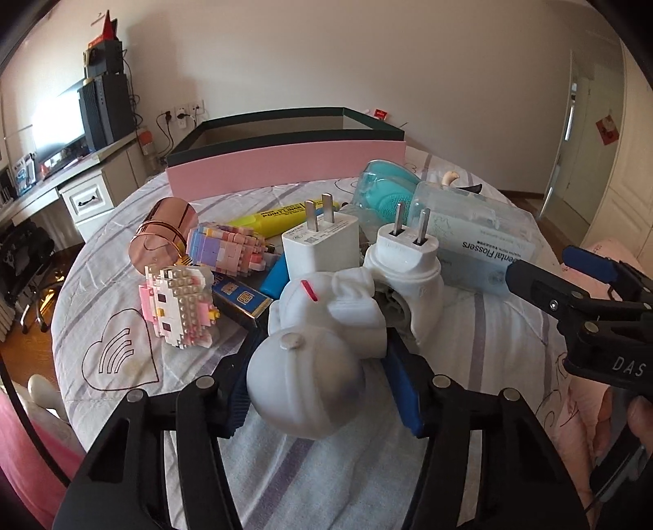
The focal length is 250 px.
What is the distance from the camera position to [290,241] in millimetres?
116

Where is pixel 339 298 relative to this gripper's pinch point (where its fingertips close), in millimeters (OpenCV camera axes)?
(7, -23, -36)

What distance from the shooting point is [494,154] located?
1.65 meters

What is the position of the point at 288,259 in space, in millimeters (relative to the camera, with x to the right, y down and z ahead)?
(-16, -4, 122)

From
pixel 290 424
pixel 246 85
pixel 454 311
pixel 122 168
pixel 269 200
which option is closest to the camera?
pixel 290 424

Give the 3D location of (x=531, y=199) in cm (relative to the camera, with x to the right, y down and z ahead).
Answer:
(246.3, -80.3, 208.7)

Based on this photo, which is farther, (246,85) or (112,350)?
(246,85)

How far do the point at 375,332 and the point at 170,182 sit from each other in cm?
26.0

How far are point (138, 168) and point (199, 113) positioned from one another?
44.6cm

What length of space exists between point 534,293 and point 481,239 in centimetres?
4.7

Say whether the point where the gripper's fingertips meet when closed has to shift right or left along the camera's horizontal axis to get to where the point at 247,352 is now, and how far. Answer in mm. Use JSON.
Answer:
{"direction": "left", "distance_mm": 28}

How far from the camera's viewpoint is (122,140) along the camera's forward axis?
78.6 centimetres

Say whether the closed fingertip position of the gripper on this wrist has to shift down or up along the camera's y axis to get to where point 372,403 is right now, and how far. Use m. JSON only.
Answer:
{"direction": "down", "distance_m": 0.025}

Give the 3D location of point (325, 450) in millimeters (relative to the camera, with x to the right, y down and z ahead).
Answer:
(2, 75, 83)

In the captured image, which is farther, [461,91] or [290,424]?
[461,91]

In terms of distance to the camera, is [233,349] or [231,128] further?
[231,128]

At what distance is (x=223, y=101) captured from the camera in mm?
1067

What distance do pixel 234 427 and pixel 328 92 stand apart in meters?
1.52

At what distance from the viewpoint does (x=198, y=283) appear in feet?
0.37

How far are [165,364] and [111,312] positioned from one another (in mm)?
71

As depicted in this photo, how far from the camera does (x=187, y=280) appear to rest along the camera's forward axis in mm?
110

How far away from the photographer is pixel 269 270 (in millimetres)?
152

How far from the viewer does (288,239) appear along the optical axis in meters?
0.12

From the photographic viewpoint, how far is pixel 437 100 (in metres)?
1.29

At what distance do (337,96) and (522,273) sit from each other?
1.48 metres

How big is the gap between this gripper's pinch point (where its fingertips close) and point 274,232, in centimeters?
9.4

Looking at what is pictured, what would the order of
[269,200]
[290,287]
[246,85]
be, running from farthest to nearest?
[246,85], [269,200], [290,287]
